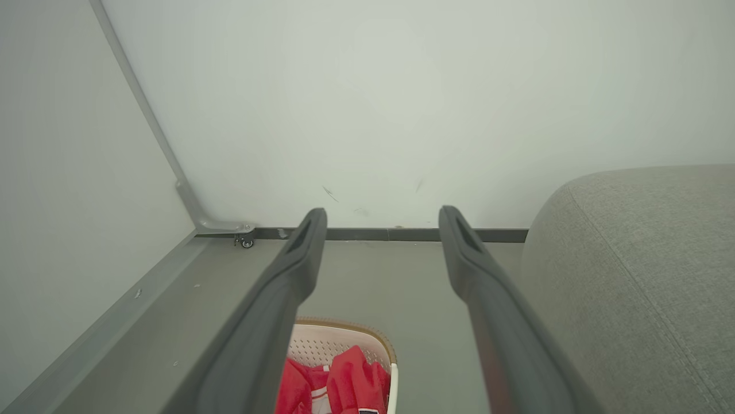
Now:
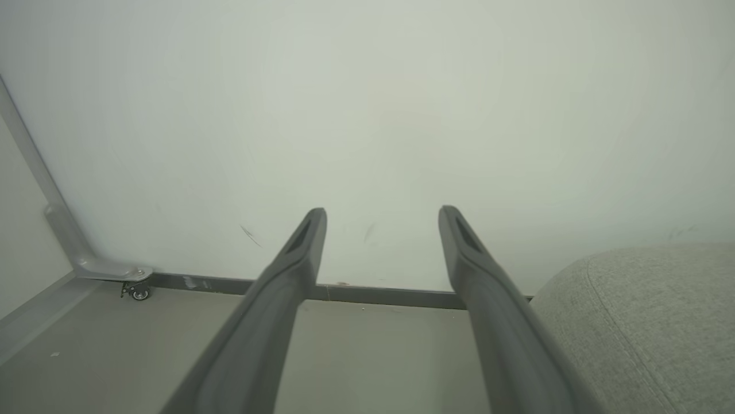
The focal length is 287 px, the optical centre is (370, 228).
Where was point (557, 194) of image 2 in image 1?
[567, 142]
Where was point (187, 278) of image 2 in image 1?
[280, 230]
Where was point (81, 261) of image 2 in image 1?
[202, 222]
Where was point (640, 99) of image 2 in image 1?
[626, 65]
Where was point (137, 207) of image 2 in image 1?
[244, 177]
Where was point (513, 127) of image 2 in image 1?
[530, 94]
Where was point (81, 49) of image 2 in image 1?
[207, 60]
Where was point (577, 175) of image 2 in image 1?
[582, 126]
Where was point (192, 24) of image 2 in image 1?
[293, 38]
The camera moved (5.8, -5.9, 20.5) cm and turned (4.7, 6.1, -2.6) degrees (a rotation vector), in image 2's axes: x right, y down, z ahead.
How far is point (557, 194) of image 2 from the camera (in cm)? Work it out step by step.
In image 1: (567, 142)
Lens distortion: small
Corrected for the turn = (567, 142) rotated by (-4.7, -6.1, 2.6) degrees = (525, 179)
Shift in x = 525 - 557 = -32 px
Pixels from centre = 525 - 370 = 155 px
Depth = (focal length * move right - pixels from centre * move ahead) / shift = (287 * 5.8 - 155 * 20.5) / (-32) = (1664.6 - 3177.5) / (-32) = -1512.9 / (-32) = 47.3 cm
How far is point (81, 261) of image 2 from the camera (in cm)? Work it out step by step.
In image 1: (202, 222)
Lens distortion: too large to triangulate
Depth by eye ≈ 69.5 cm
